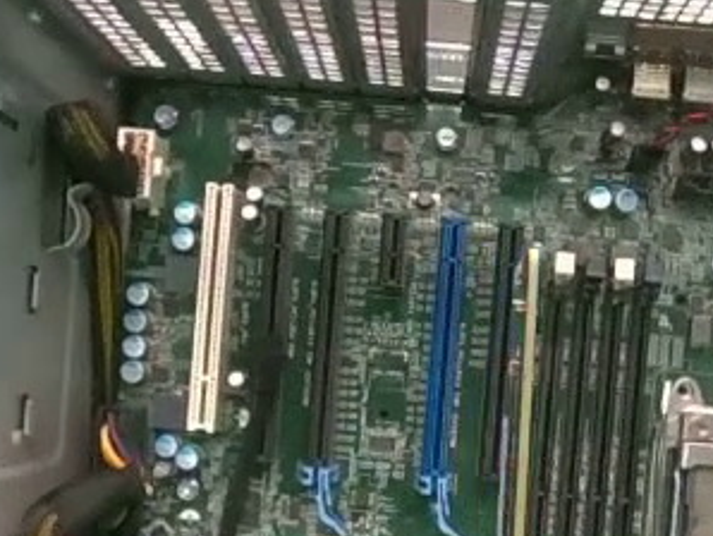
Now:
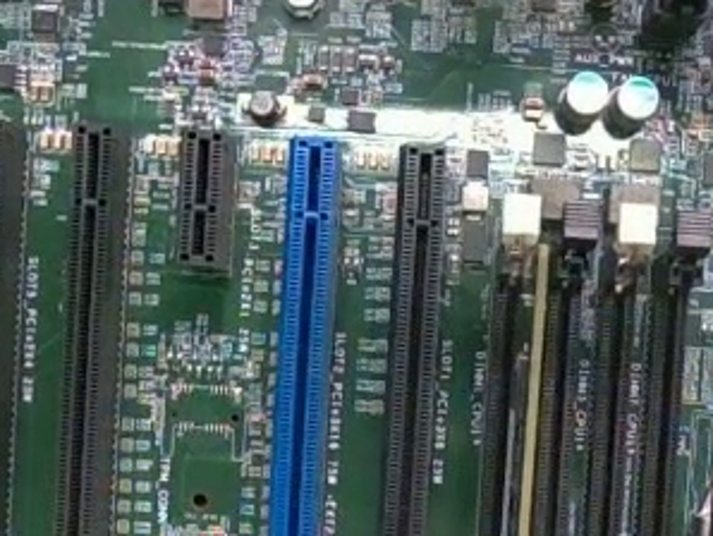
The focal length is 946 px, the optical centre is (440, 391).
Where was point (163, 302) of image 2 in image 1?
[367, 304]
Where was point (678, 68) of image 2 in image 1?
[649, 182]
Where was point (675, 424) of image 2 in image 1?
[644, 377]
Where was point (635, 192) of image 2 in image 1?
[624, 251]
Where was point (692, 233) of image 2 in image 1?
[654, 274]
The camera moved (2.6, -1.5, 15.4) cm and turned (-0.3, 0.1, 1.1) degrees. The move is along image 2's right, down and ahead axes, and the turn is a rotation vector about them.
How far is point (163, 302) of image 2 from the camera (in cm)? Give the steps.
In image 1: (367, 304)
Lens distortion: small
Corrected for the turn = (367, 304) rotated by (0.3, -0.1, -1.1) degrees = (364, 300)
Parallax in x = 364 - 163 = 201 px
Pixels from centre = 364 - 440 = -76 px
Depth = (focal length × move right - pixels from centre × move ahead) / parallax = (946 × 2.6 - (-76) × 15.4) / 201 = (2459.6 - (-1170.4)) / 201 = 3630 / 201 = 18.1 cm
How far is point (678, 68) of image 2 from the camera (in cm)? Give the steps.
In image 1: (649, 182)
Lens distortion: small
Corrected for the turn = (649, 182) rotated by (0.3, -0.1, -1.1) degrees = (643, 173)
Parallax in y = 173 - 68 = 105 px
Pixels from centre = 173 - 391 = -218 px
Depth = (focal length × move down - pixels from centre × move ahead) / parallax = (946 × (-1.5) - (-218) × 15.4) / 105 = (-1419 - (-3357.2)) / 105 = 1938.2 / 105 = 18.5 cm
